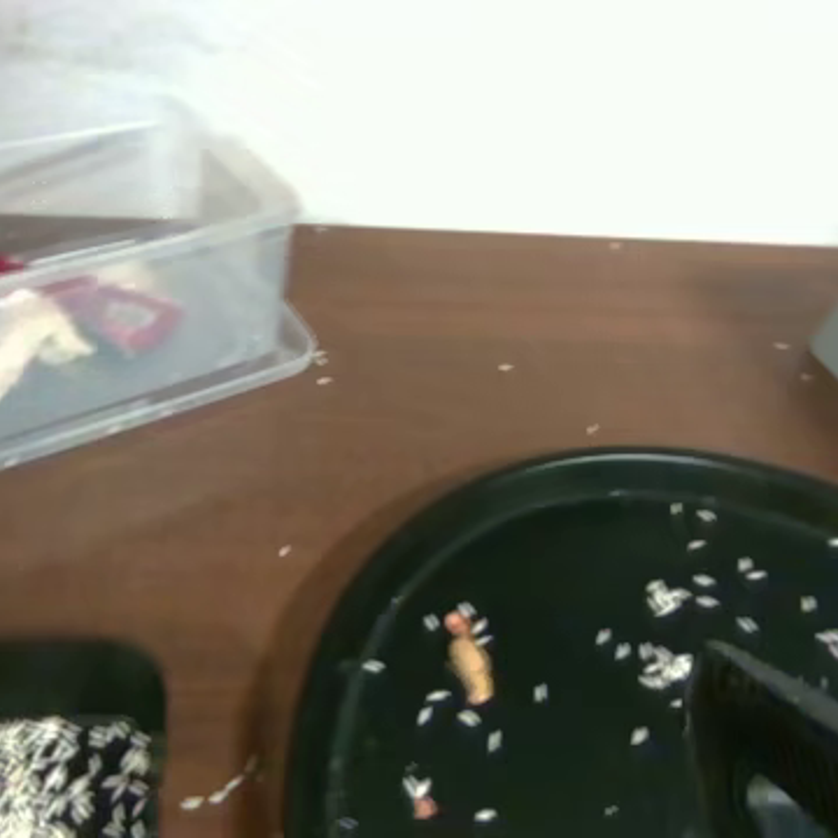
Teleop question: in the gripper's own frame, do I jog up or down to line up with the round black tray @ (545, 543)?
down

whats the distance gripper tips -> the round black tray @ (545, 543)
285mm

